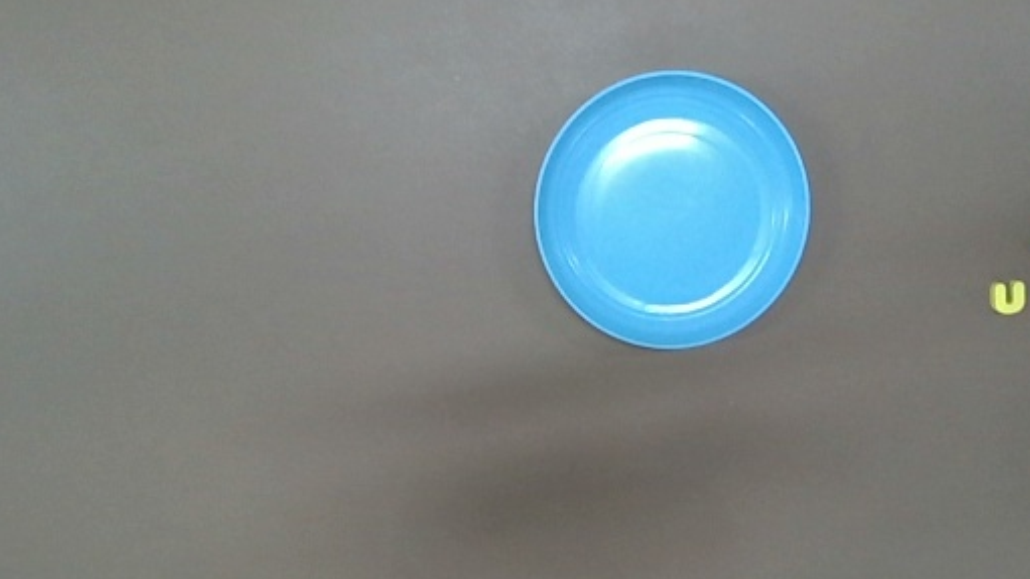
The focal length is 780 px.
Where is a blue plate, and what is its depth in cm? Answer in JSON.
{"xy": [672, 188], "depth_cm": 57.4}
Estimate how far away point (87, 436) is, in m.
0.607
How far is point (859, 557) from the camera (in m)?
0.632
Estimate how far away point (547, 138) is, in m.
0.573
